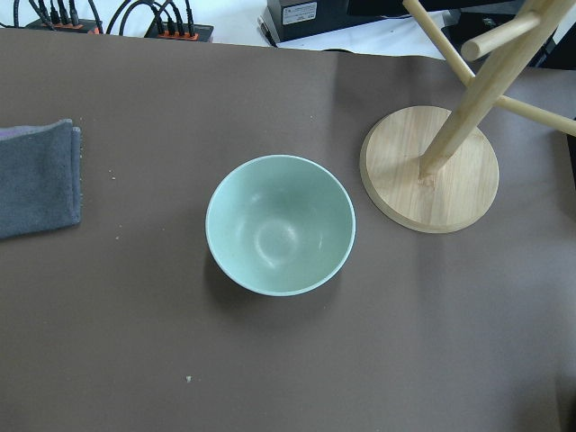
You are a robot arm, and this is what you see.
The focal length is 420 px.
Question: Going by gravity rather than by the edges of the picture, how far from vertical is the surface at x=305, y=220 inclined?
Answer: 62 degrees

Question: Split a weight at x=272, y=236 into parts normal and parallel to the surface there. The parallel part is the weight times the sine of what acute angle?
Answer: 3 degrees

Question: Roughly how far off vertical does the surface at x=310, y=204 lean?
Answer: 41 degrees

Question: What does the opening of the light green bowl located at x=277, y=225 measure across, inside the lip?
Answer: 12.3 centimetres

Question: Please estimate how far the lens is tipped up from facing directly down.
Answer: 20 degrees

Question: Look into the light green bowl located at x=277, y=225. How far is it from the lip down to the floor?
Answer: 4.7 centimetres

